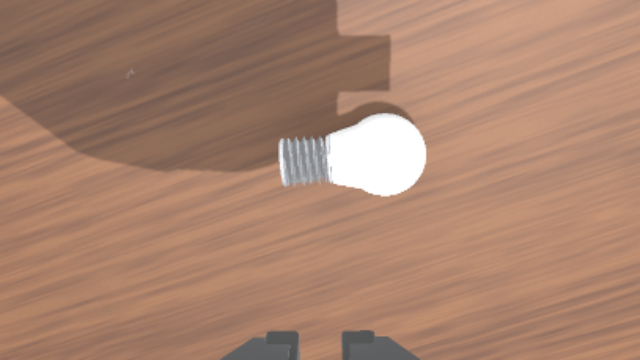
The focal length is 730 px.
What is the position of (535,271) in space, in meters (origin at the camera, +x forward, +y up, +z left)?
(0.281, -0.036, -0.084)

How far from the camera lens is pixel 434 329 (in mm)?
295

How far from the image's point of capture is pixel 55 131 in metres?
0.260

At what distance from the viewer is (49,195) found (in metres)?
0.272

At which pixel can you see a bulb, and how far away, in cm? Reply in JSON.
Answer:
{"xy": [359, 156], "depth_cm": 23.5}

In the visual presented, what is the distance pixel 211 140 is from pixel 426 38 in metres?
0.083

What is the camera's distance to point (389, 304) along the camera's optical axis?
0.951ft

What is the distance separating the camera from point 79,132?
0.854 ft

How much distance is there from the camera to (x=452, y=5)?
0.237m

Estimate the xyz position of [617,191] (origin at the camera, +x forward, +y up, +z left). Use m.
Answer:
(0.265, -0.004, -0.109)

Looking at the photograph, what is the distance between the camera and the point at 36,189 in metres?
0.271

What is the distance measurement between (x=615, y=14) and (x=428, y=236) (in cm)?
10.1

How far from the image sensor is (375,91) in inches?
9.87
